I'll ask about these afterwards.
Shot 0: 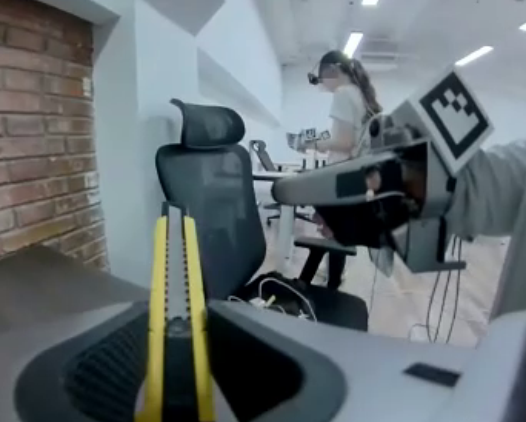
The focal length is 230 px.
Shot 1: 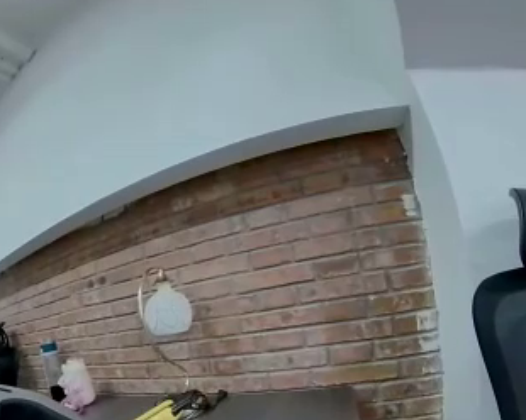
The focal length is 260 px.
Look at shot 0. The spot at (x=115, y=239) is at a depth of 67 cm.
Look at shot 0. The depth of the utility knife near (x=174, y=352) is 9 cm.
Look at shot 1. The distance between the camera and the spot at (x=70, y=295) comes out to 88 cm.
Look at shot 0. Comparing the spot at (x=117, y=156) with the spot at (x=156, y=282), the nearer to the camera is the spot at (x=156, y=282).
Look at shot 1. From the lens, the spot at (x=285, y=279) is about 67 cm away.
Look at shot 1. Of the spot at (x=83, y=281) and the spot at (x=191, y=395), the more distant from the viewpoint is the spot at (x=83, y=281).
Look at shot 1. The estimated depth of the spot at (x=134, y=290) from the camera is 79 cm.
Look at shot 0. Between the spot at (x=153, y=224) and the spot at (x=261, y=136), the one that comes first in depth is the spot at (x=153, y=224).
